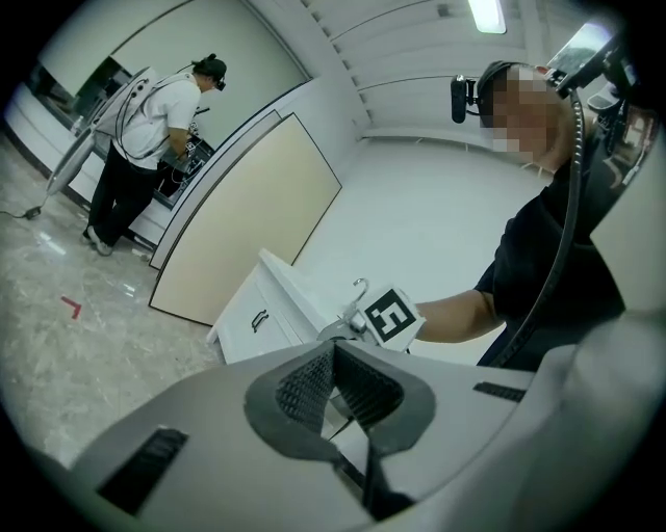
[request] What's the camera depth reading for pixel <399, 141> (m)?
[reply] Its depth is about 1.72 meters.
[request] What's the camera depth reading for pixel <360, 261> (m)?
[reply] Its depth is about 1.21 meters.
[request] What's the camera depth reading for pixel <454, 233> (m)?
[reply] Its depth is about 0.94 meters.
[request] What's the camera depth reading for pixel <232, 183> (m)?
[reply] Its depth is about 0.92 meters.
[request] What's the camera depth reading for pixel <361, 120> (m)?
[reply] Its depth is about 1.79 meters.
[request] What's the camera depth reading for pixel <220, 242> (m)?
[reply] Its depth is about 0.97 meters.
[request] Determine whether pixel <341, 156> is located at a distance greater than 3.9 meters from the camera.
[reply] Nope.
